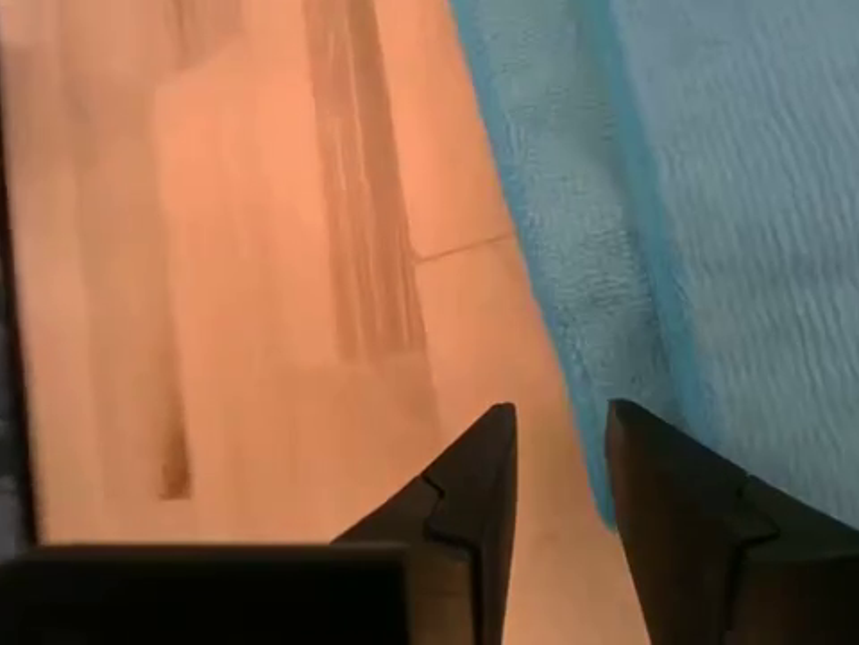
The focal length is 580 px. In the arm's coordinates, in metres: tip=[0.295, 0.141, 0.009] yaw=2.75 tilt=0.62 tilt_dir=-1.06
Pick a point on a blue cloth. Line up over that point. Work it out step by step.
Blue cloth: pixel (784, 162)
Where the gripper would land: (591, 413)
Error right in the image: about 0.037 m
Error up in the image: about 0.050 m
Image right, in the arm's axes = (cos(yaw), sin(yaw)) = (cos(2.75), sin(2.75)) = (-0.924, 0.382)
Image up, in the arm's axes = (-sin(yaw), cos(yaw)) = (-0.382, -0.924)
Move = error right * image right + error up * image up = 0.037 * (-0.924, 0.382) + 0.050 * (-0.382, -0.924) = (-0.053, -0.032) m
Goal = tip + move = (0.295, 0.141) + (-0.053, -0.032) = (0.242, 0.109) m
Distance to move = sqrt((-0.053)^2 + (-0.032)^2) = 0.062 m
Lined up before the move (within 0.02 m)? 0.062 >= 0.02, so no
